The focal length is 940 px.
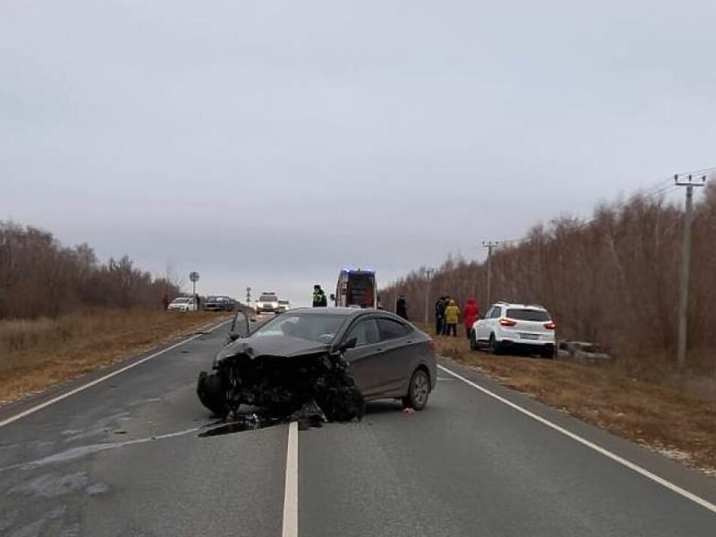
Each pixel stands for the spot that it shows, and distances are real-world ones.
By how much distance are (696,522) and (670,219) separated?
45.5 meters

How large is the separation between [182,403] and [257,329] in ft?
5.75

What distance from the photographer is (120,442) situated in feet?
35.8

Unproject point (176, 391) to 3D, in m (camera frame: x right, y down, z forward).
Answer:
(-3.25, 2.21, 16.77)

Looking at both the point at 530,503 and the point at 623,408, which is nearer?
the point at 530,503

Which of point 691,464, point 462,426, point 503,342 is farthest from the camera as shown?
point 503,342

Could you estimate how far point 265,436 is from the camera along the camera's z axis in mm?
11447

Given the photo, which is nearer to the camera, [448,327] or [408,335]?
[408,335]

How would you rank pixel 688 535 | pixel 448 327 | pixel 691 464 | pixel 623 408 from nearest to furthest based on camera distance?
1. pixel 688 535
2. pixel 691 464
3. pixel 623 408
4. pixel 448 327

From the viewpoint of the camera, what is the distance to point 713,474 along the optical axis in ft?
33.4

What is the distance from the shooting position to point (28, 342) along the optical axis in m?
35.6

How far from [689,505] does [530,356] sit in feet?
77.9

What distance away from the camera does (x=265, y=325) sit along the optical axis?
1456 centimetres

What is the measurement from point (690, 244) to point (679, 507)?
1096 inches

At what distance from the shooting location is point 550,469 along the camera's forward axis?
973 centimetres

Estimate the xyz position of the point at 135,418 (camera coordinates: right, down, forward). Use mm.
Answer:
(-3116, 2104, 13106)

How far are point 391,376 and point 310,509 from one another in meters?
6.94

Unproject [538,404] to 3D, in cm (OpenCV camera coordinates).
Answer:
(324, 244, 1678)

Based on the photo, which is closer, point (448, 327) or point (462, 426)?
point (462, 426)

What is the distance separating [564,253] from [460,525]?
55599 millimetres

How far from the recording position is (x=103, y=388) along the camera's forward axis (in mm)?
17648

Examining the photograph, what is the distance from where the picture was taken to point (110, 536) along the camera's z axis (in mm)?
6507

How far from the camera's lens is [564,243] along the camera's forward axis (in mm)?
67164
